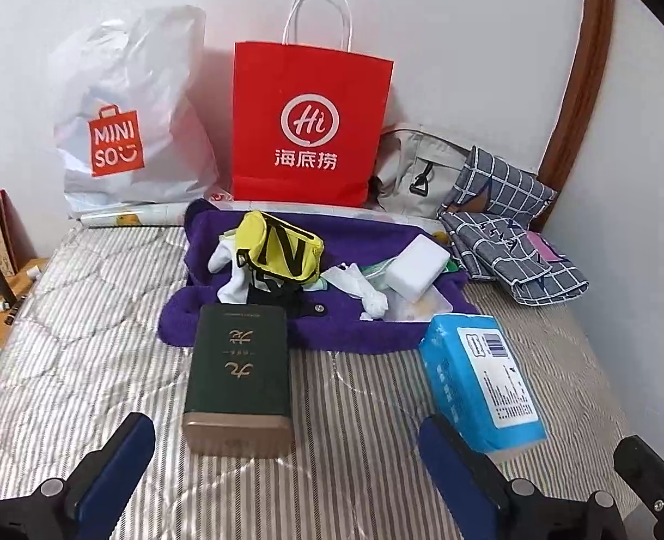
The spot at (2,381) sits 0.21 m from the camera.
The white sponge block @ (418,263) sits 0.40 m from the camera.
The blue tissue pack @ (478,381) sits 0.28 m from the camera.
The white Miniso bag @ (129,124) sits 0.36 m from the camera.
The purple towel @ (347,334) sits 0.33 m from the camera.
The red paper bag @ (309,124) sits 0.47 m from the camera.
